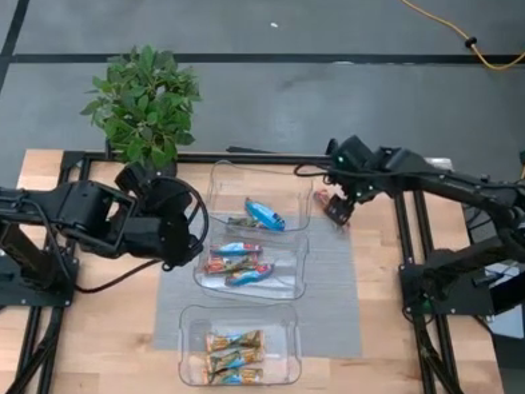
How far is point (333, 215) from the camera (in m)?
0.95
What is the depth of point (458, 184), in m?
0.72
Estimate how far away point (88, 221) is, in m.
0.53
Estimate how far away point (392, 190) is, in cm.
84.5
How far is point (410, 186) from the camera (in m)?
0.79
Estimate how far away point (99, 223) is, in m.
0.54
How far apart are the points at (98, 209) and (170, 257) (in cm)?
10.9
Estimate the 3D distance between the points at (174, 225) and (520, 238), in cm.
54.2
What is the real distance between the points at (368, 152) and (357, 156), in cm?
2.2
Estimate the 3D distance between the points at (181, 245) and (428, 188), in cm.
47.7
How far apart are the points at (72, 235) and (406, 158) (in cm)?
60.0
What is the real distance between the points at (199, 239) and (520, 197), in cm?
52.5
